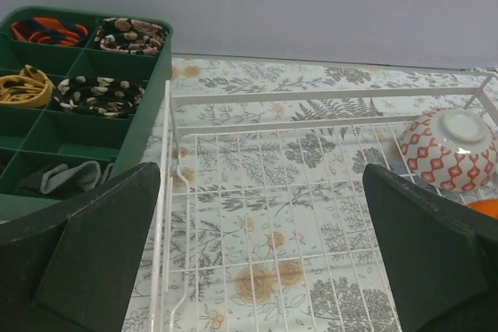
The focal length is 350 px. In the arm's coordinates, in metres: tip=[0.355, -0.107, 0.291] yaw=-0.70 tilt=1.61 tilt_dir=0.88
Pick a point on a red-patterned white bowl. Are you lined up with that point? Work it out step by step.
Red-patterned white bowl: at (448, 146)
Going straight down, the gripper lands at: (230, 326)
Error right in the picture ≈ 0.234 m
Error up in the picture ≈ 0.169 m
Picture right, in the arm's axes = (cos(yaw), sin(yaw)) = (cos(-0.70), sin(-0.70)) = (0.765, -0.644)
Picture up, in the arm's axes = (-sin(yaw), cos(yaw)) = (0.644, 0.765)
Move = error right · picture right + error up · picture up = 0.234 · (0.765, -0.644) + 0.169 · (0.644, 0.765) = (0.288, -0.021) m
New position = tip + move = (0.355, -0.107) + (0.288, -0.021) = (0.643, -0.128) m
Length of the move = √(0.288² + (-0.021)²) = 0.289 m
Lined up (within 0.02 m)? 0.289 ≥ 0.02, so no
